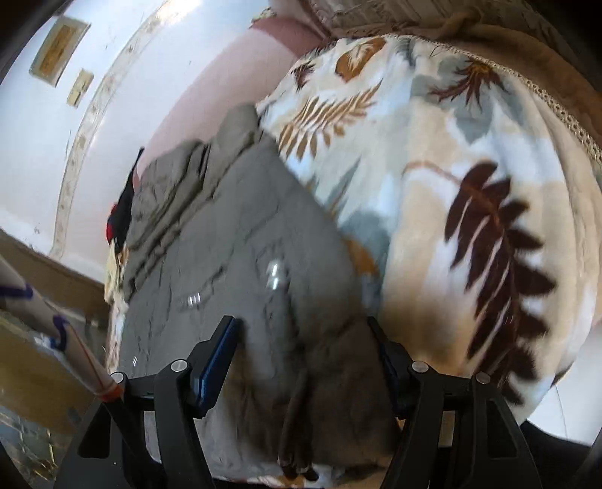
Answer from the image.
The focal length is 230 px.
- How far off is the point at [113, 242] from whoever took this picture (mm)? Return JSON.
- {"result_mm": 827}
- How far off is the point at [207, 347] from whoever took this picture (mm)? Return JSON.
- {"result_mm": 85}
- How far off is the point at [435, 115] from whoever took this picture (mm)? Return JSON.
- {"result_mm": 120}
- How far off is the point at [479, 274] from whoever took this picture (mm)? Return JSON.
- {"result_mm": 79}
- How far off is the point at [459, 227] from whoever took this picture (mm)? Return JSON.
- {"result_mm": 91}
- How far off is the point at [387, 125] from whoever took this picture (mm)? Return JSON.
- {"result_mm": 163}
